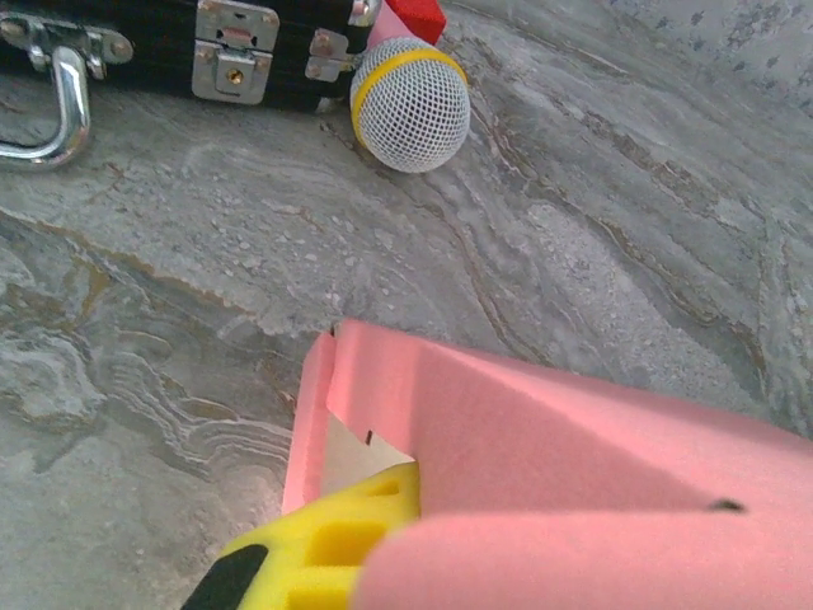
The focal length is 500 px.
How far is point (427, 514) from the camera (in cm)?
7.1
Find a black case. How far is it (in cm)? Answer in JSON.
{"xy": [161, 28], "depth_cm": 16.4}
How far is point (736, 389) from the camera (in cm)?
26.4
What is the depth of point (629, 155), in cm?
33.5
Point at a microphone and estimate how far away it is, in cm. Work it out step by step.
Location: (410, 107)
Edge pixels: (362, 63), (459, 146)
Size in pixels = √((459 − 362)² + (146 − 63)²) = 128 px
Actual size ≈ 5.2 cm
Depth = focal length × actual size ÷ size in pixels = 500 × 5.2 ÷ 128 = 20.3 cm
